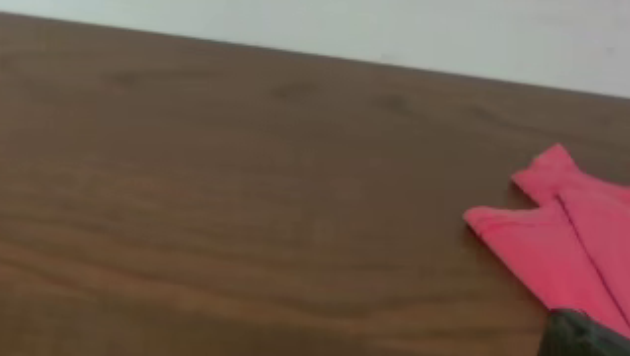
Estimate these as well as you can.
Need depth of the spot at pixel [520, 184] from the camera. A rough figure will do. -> 47 cm.
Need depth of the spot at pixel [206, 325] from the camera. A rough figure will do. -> 32 cm.
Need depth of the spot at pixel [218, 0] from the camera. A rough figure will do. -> 57 cm.
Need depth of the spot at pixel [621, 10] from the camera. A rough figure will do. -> 59 cm.
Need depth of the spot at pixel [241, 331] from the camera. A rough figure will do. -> 32 cm.
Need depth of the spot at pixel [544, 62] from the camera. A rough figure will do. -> 61 cm.
